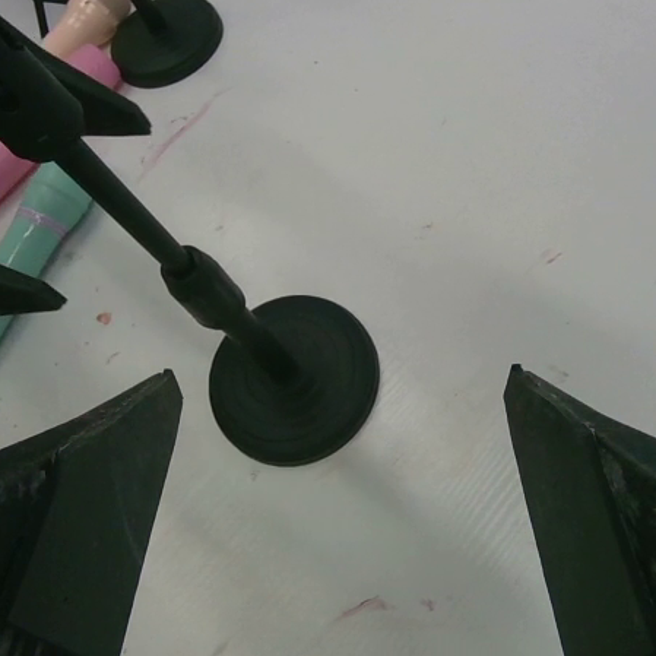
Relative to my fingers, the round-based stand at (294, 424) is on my left.
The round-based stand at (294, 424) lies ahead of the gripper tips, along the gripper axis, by 8.7 centimeters.
